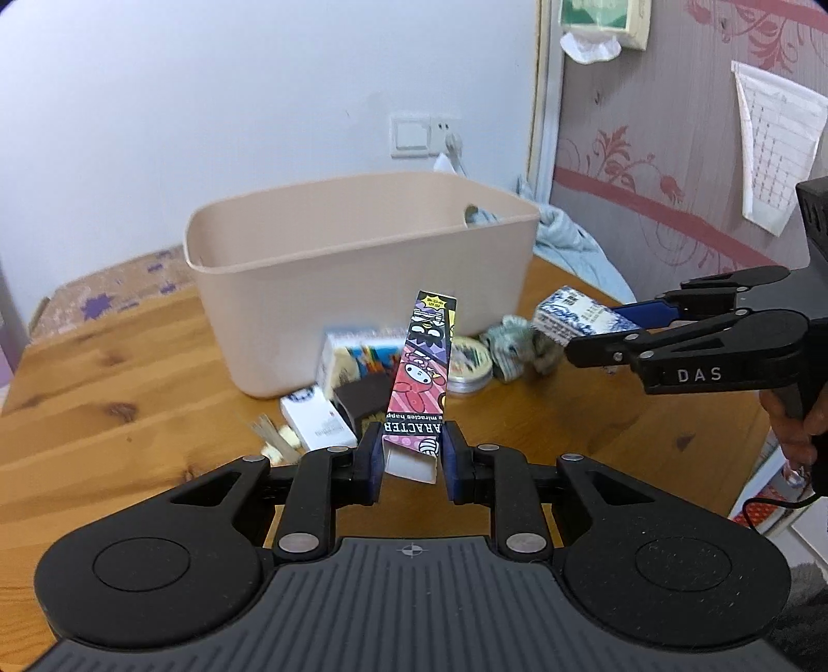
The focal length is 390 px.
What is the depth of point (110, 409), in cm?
26.3
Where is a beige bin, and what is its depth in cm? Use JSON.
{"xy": [289, 264], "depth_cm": 22.2}
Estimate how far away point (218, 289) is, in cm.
21.8
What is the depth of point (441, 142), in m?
0.737
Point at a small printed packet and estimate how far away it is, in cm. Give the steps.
Position in the image: (418, 395)
Opposite edges: (394, 383), (445, 389)
Size in pixels = √((445 - 394)² + (389 - 383)²) = 51 px
True size ≈ 2.2 cm
Distance from the camera = focal length · true size / size in pixels = 390 · 2.2 / 51 = 16.8 cm
